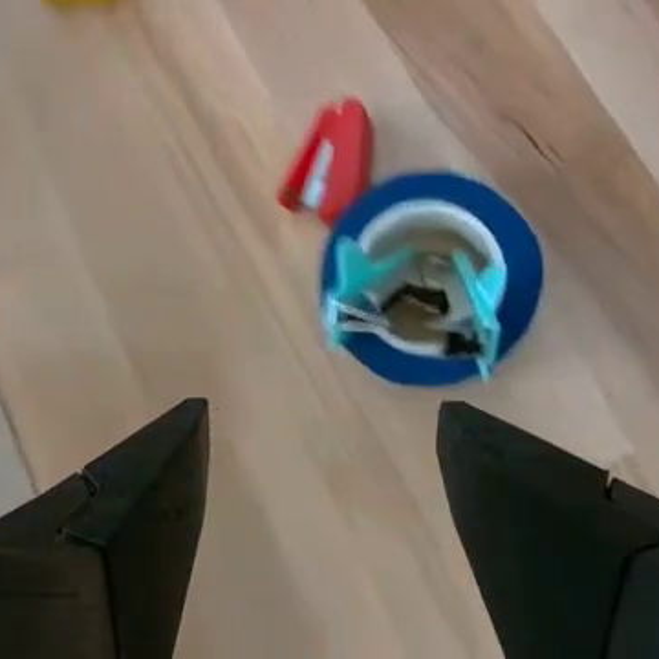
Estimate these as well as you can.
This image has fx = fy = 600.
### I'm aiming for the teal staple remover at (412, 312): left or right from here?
right

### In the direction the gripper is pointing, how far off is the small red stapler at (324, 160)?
approx. 11.0 centimeters

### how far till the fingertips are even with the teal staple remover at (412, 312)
approx. 7.0 centimeters

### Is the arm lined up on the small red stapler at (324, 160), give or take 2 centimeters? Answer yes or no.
no

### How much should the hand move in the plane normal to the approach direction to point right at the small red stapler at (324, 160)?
right: 0.5 centimeters and up: 4.3 centimeters

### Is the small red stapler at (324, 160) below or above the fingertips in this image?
above

